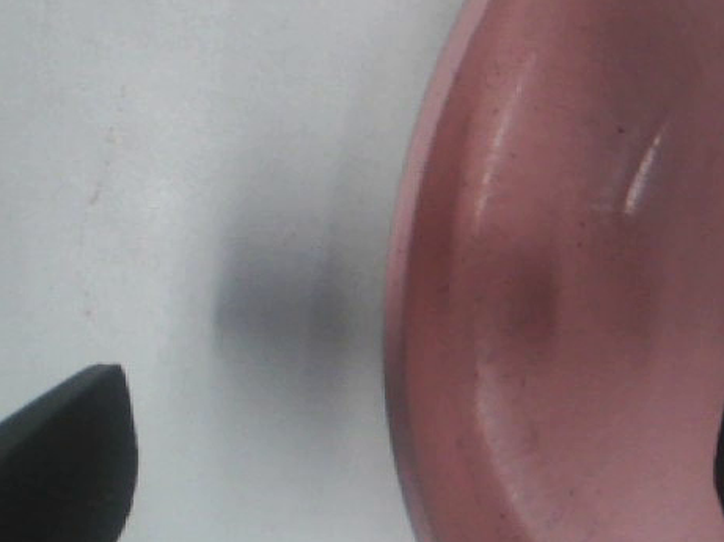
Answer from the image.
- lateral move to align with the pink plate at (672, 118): 46 mm right
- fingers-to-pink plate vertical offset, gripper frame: 38 mm up
